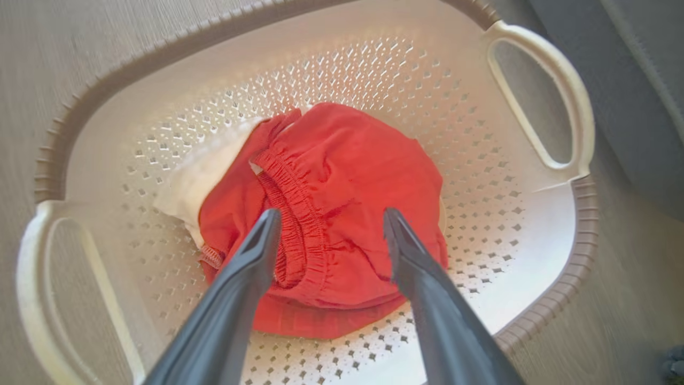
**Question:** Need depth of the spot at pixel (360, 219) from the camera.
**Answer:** ~8.5 inches

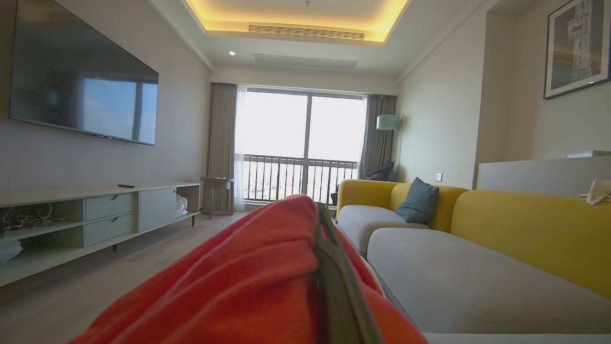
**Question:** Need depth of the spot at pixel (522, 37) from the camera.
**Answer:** ~70.4 inches

